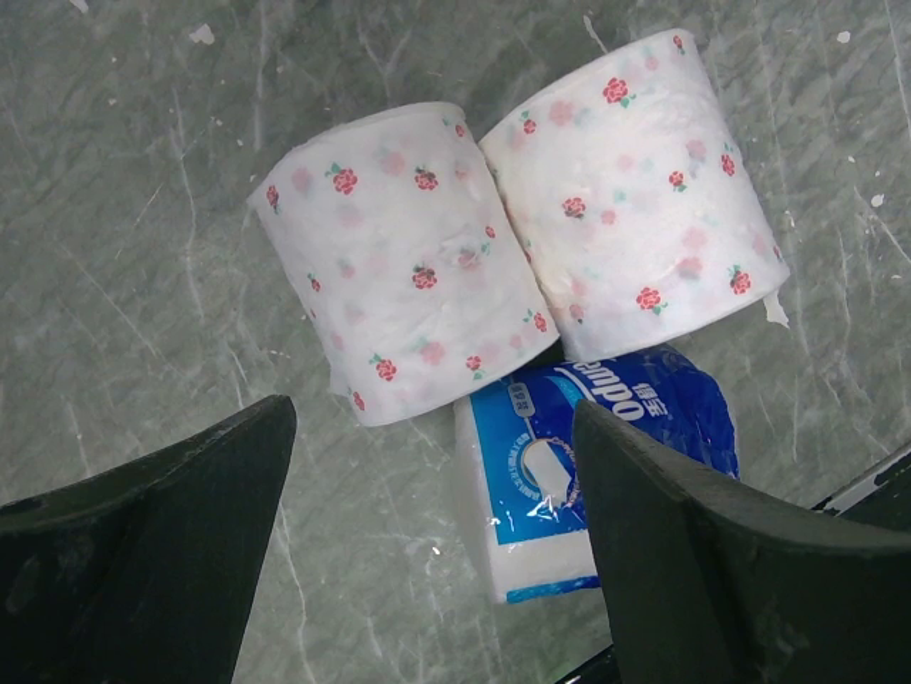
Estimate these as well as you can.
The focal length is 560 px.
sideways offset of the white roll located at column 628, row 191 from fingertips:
right 67 millimetres
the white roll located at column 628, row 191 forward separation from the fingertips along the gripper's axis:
108 millimetres
